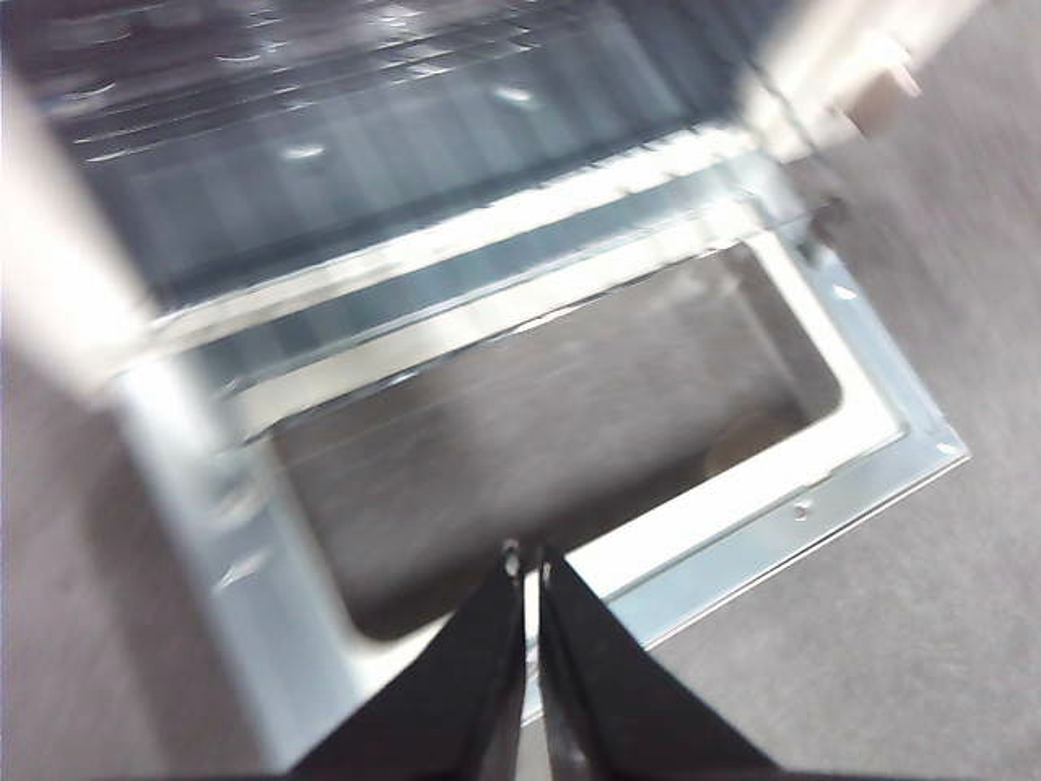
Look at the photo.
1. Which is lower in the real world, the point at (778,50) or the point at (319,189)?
the point at (319,189)
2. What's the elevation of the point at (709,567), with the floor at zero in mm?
43 millimetres
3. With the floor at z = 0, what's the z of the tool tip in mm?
170 millimetres
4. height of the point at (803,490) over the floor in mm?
41 millimetres
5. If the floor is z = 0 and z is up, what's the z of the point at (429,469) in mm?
0 millimetres
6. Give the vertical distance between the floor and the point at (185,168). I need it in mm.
17 millimetres
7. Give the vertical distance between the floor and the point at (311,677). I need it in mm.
42 millimetres
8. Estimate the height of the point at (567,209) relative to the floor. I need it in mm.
42 millimetres
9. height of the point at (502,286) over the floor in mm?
28 millimetres
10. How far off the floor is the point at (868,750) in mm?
0 millimetres
